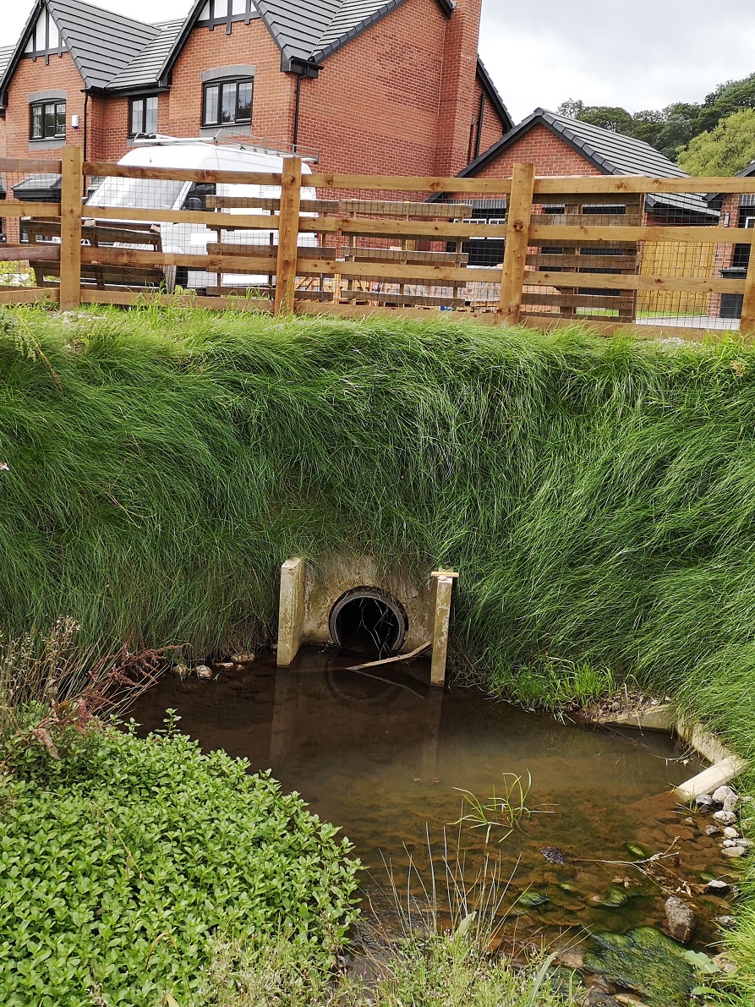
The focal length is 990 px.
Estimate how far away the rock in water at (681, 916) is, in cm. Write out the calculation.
Edge pixels: (677, 897), (682, 941)
True size ≈ 20.0 cm
Size in the image = √((682 − 677)² + (941 − 897)²) = 44 px
Distance = focal length × true size ÷ size in the image = 990 × 20.0 ÷ 44 = 450.0 cm
